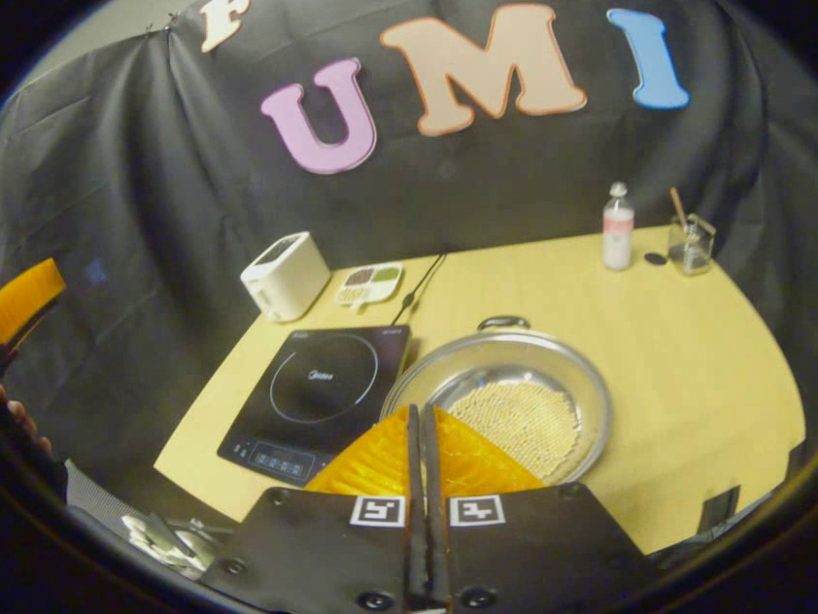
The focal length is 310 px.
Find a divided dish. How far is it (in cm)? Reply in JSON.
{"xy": [368, 284], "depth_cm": 72.0}
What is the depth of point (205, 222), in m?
0.724
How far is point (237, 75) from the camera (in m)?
0.501
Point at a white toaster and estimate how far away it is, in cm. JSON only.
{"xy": [285, 275], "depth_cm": 68.2}
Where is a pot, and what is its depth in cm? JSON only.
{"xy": [504, 400], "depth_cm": 38.6}
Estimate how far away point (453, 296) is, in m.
0.634
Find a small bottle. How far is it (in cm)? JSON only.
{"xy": [618, 227], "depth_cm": 51.4}
